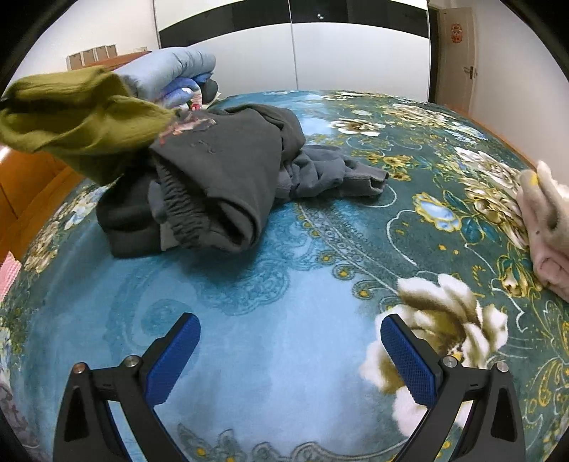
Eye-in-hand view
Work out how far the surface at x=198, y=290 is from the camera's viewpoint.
208 millimetres

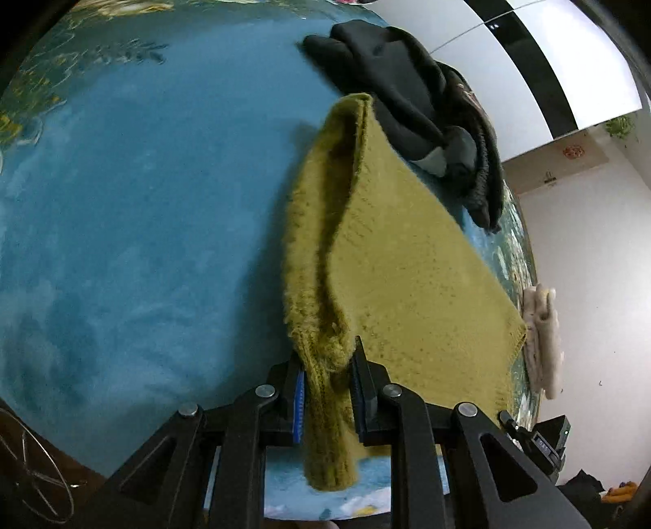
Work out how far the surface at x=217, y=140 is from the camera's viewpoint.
139 millimetres

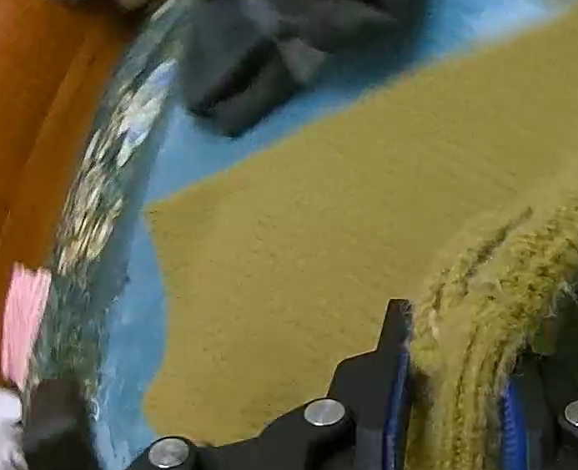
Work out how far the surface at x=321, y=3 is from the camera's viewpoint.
323 millimetres

